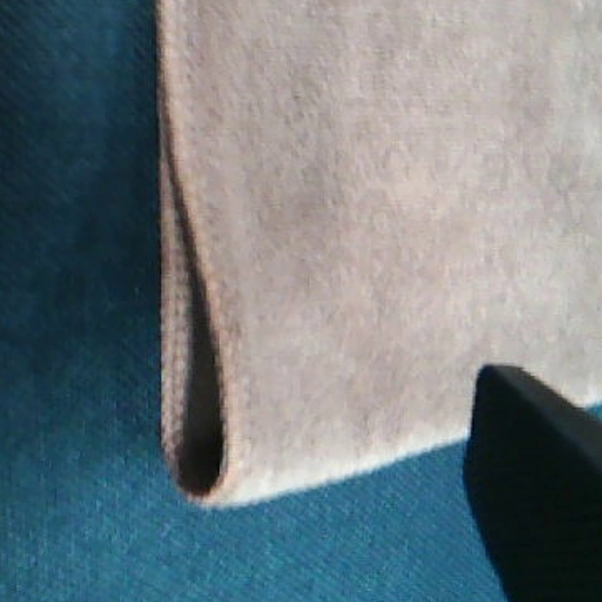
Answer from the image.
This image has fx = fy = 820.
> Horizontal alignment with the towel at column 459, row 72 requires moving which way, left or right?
Looks like right.
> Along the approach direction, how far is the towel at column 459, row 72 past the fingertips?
Looks like 2.9 in.
